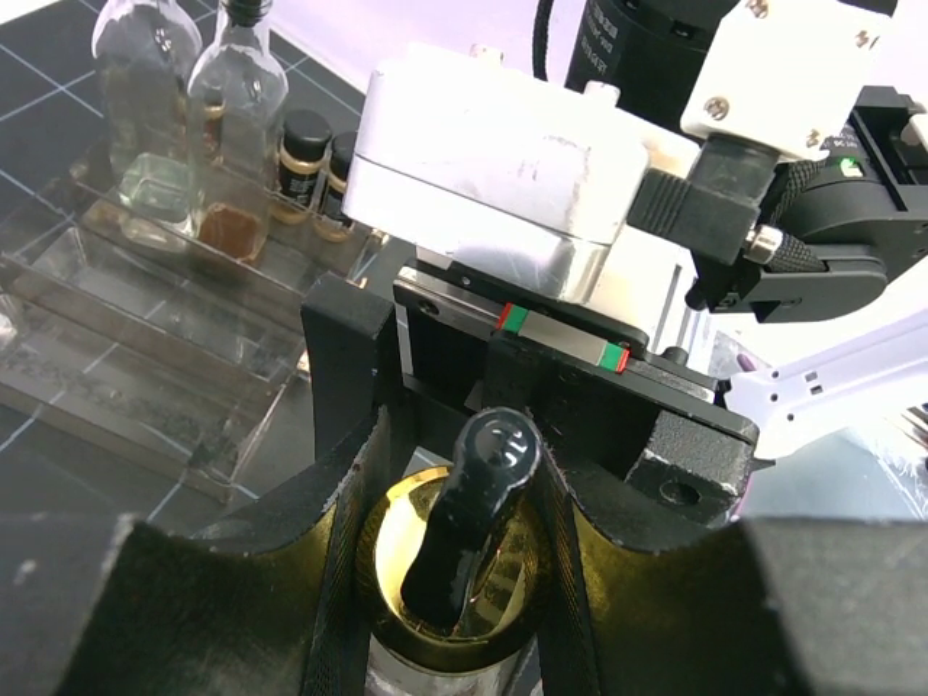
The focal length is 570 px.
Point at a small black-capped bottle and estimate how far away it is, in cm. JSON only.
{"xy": [308, 134], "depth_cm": 47.2}
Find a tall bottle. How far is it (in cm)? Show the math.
Pixel: (237, 80)
Endpoints: (189, 131), (280, 131)
Size in the image = 280 - 189 = 91 px
Real size: about 5.9 cm
Distance = focal length * real size / size in the image = 570 * 5.9 / 91 = 37.0 cm
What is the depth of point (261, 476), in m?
0.44
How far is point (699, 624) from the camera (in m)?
0.03
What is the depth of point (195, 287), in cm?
48.8
